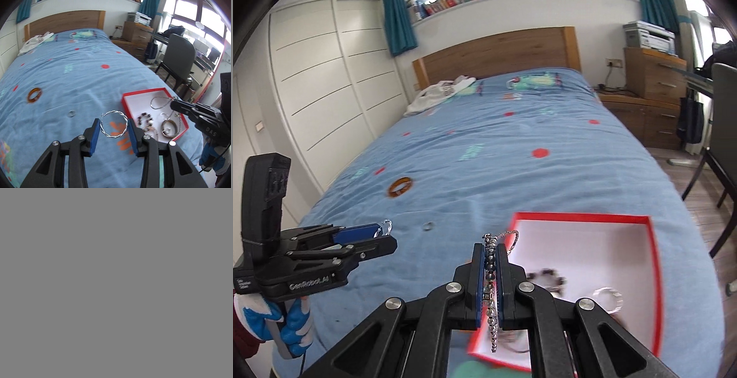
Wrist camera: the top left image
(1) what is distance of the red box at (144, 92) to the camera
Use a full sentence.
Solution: From where the picture was taken, the red box at (144, 92) is about 31.7 centimetres away.
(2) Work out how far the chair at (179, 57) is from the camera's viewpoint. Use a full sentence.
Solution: The z-distance from the camera to the chair at (179, 57) is 70.5 centimetres.
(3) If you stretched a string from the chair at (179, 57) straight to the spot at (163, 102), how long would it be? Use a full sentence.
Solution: The distance of the chair at (179, 57) from the spot at (163, 102) is about 77.1 centimetres.
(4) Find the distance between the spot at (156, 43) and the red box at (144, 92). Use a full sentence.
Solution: The direct distance between the spot at (156, 43) and the red box at (144, 92) works out to 173.6 centimetres.
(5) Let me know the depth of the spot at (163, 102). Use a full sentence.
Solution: In camera coordinates, the spot at (163, 102) has a depth of 33.3 centimetres.
